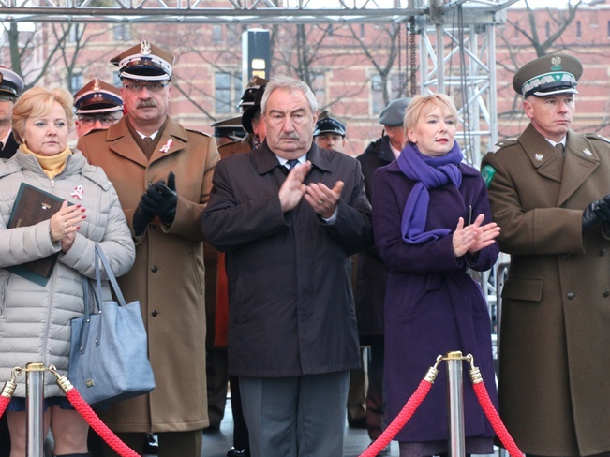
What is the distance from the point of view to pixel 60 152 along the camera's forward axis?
8463mm

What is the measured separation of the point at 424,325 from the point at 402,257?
32 centimetres

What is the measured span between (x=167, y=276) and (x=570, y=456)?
2107 mm

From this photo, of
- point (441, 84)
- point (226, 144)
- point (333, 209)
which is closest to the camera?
point (333, 209)

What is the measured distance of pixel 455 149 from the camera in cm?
850

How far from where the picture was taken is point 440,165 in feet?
27.4

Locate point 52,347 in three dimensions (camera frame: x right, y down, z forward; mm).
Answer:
(-1090, 515, 7931)

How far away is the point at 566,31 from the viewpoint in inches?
3030

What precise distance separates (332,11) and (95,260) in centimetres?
1266

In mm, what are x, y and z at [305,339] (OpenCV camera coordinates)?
(0, 492, 8160)

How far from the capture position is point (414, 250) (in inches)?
318

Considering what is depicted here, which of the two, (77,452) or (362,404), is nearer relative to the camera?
(77,452)

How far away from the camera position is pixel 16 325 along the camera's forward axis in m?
7.94

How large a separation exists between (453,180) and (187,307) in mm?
1557

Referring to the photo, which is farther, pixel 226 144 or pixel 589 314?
pixel 226 144

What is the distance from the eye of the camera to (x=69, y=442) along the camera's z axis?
820 centimetres

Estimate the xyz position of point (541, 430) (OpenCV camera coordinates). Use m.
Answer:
(1.12, 0.95, 8.70)

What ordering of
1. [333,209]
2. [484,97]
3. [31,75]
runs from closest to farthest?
[333,209]
[484,97]
[31,75]

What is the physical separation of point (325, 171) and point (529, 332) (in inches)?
50.2

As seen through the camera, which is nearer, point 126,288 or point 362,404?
point 126,288

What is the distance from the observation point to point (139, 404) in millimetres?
8770

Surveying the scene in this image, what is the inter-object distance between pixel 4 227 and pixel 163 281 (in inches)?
40.1

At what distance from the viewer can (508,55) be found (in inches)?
2666
